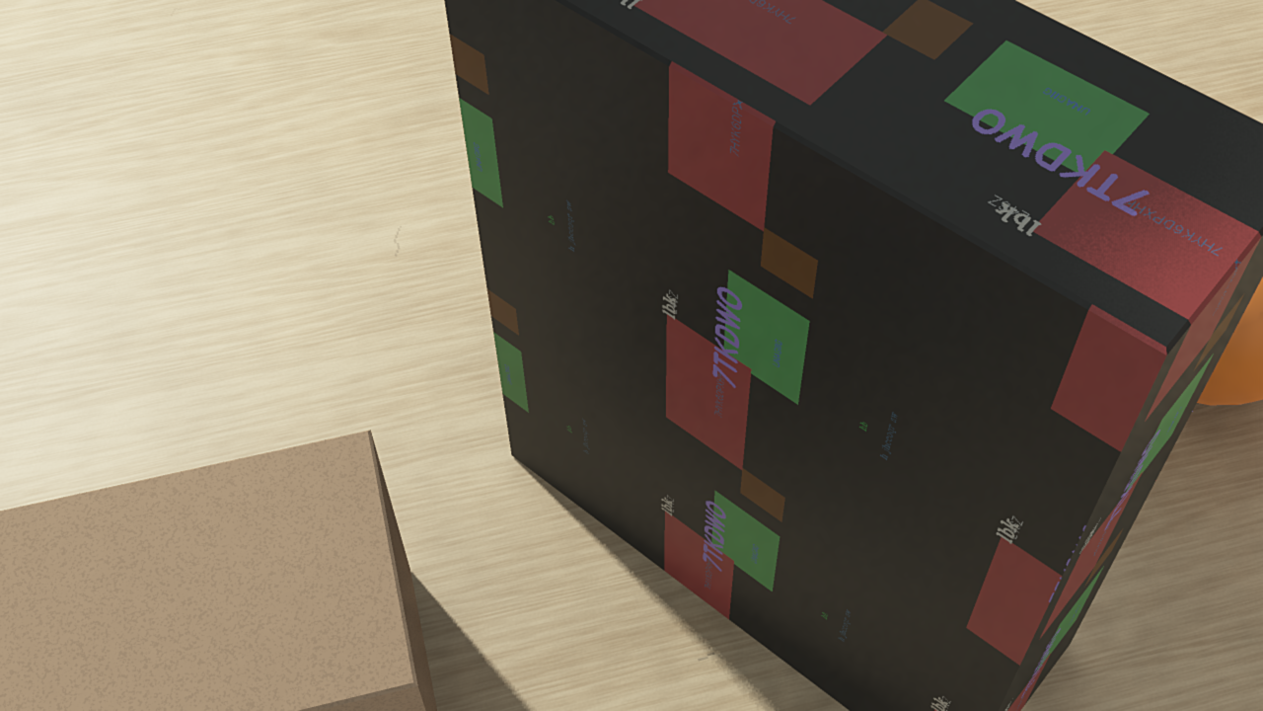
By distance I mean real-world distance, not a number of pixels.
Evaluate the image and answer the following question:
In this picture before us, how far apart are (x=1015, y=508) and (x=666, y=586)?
0.165 m

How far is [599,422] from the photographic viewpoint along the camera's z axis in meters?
0.407

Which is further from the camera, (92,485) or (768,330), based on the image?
(92,485)

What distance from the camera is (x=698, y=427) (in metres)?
0.369

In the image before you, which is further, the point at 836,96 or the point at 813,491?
the point at 813,491

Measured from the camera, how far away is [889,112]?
0.272m

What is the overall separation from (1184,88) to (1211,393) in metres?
0.197

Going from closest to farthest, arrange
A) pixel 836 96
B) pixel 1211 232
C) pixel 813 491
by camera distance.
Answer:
pixel 1211 232
pixel 836 96
pixel 813 491

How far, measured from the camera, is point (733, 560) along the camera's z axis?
0.406 meters

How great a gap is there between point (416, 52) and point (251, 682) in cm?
30.7

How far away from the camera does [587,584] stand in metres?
0.444

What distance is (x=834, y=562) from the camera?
36.6 centimetres

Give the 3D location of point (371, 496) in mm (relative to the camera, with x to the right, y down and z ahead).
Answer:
(-65, 35, 372)

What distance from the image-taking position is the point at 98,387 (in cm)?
48.8

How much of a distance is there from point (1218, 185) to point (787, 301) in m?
0.086

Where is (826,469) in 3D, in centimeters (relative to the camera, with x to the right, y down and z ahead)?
(4.5, 2.6, 33.9)

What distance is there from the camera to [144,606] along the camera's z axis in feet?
1.164

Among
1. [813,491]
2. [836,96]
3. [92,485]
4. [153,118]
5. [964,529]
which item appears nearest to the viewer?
[836,96]

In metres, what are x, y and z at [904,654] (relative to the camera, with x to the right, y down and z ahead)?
(0.069, 0.075, 0.372)

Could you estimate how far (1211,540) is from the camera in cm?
44.9

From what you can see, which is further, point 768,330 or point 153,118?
point 153,118

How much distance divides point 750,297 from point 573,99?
56 mm

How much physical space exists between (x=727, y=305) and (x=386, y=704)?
12.3cm
